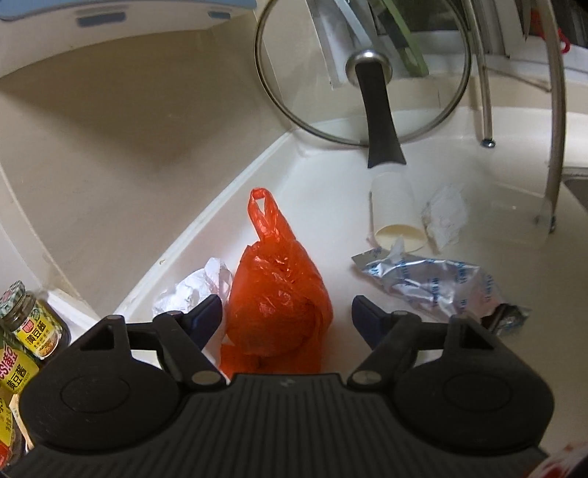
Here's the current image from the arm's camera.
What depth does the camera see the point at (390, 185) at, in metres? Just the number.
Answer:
0.285
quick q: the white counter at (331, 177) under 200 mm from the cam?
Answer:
No
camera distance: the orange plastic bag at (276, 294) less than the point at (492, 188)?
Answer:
Yes
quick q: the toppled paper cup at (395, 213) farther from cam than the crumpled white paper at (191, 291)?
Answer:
Yes
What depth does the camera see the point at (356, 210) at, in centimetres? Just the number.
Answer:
31.4
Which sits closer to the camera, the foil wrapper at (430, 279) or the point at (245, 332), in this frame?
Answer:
point at (245, 332)
